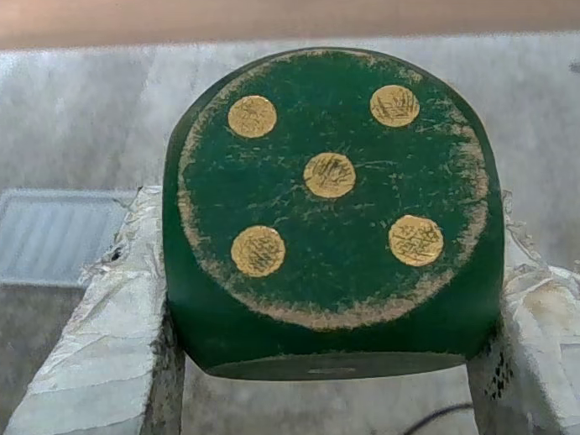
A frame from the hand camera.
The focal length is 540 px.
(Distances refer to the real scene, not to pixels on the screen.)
[request] How far is the spot at pixel 436,27 to the spot at pixel 133,133? No need to be exact.
[reply] ~65 centimetres
[request] Camera distance of the spot at pixel 547,39? No need to be exact.
[reply] ~106 centimetres
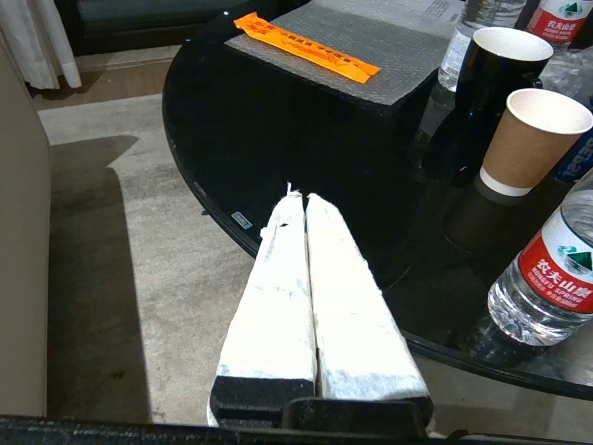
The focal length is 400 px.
[request] How far is the spot at pixel 63,198 to the spot at pixel 198,326? No need to be exact.
[reply] ~52 centimetres
[request] Camera distance of the spot at pixel 4,354? No need to be exact.
[reply] ~42 centimetres
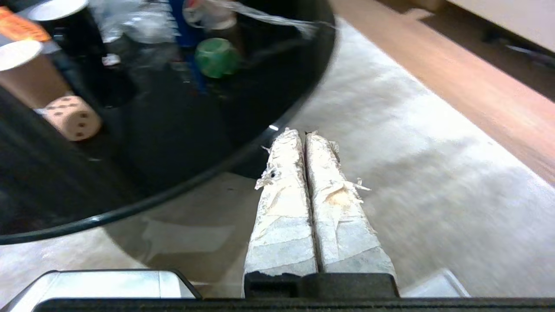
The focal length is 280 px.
[request] How far is the spot at pixel 342,55 to the spot at pixel 406,129? No need to be exact.
[reply] ~49 centimetres
[request] Camera distance of the spot at pixel 27,31? No need to be exact.
[reply] ~63 centimetres
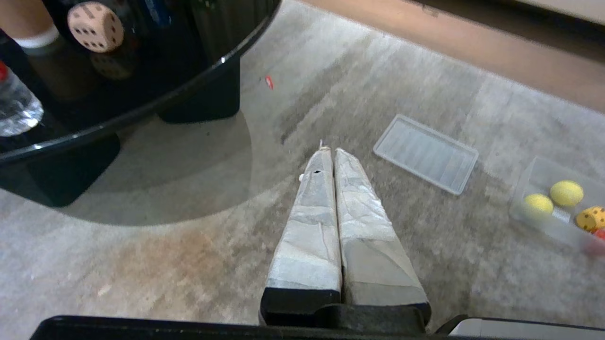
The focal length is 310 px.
[request] How far is the spot at pixel 194,166 to the spot at pixel 164,47? No need to be exact.
[reply] ~45 centimetres
[request] Camera distance of the spot at pixel 603,30? No need to be exact.
[reply] ~126 centimetres
